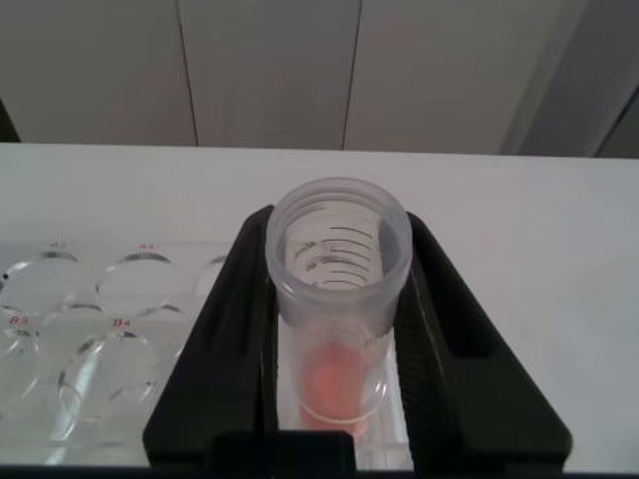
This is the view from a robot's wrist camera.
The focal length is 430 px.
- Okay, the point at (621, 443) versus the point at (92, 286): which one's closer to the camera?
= point at (92, 286)
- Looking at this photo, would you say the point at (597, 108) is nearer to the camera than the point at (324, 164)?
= no
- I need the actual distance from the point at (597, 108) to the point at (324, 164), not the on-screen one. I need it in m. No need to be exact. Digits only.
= 0.90
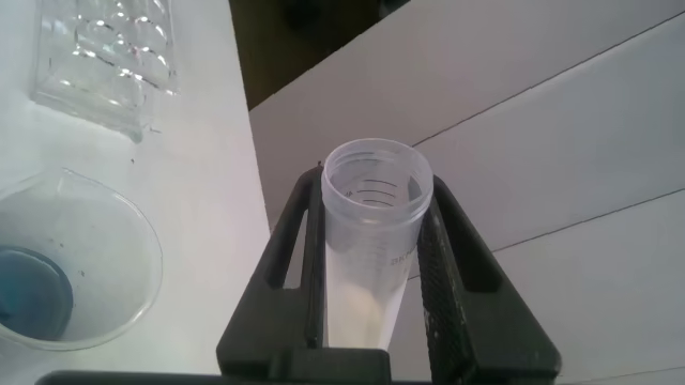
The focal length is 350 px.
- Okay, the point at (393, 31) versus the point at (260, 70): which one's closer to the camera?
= point at (393, 31)
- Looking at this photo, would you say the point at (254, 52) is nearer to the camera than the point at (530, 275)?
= no
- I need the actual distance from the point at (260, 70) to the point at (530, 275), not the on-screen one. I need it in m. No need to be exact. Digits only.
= 2.05
